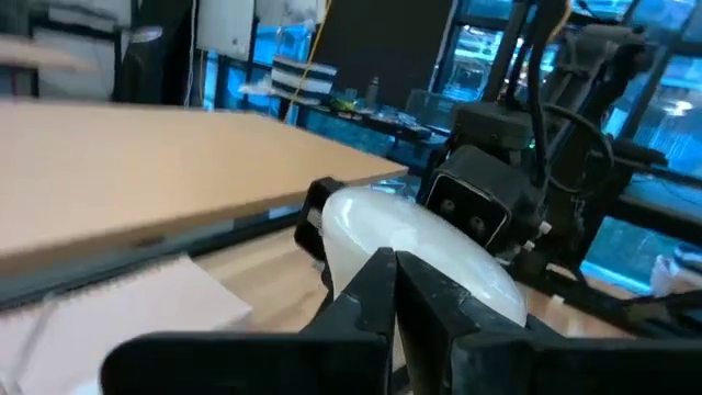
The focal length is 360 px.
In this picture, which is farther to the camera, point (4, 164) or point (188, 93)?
point (188, 93)

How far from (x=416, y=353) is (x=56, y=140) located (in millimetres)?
815

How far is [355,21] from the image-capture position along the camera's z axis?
3.251 meters

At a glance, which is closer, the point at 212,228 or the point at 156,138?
the point at 212,228

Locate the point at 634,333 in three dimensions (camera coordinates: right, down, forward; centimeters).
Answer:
(42.5, 19.9, 53.2)

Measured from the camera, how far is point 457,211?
20.1 centimetres

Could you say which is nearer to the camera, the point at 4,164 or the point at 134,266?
the point at 134,266

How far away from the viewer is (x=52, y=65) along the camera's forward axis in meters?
1.738

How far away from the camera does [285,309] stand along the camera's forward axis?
40.8 cm

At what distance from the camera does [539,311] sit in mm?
541

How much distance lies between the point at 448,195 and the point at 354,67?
3.327m

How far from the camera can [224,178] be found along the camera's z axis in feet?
2.243

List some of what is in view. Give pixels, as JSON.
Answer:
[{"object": "bulb", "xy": [417, 235]}]

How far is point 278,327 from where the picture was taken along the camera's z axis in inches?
14.92

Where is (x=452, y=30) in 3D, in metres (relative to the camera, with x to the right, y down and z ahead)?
(0.869, -1.510, 3.114)

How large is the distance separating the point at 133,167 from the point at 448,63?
3148 mm

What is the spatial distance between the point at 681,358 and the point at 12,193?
63.0 centimetres

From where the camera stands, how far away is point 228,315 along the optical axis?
0.360 m
